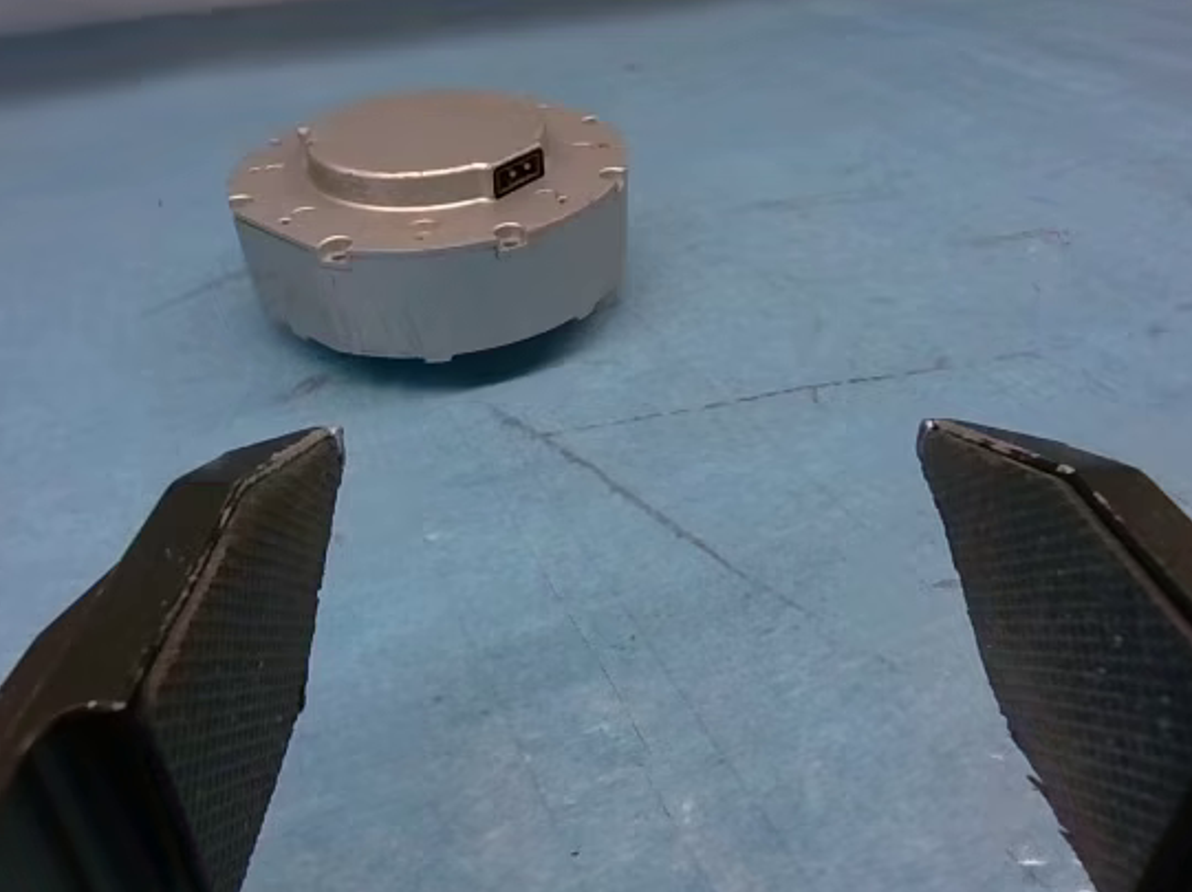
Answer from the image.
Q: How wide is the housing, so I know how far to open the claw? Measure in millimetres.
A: 94 mm
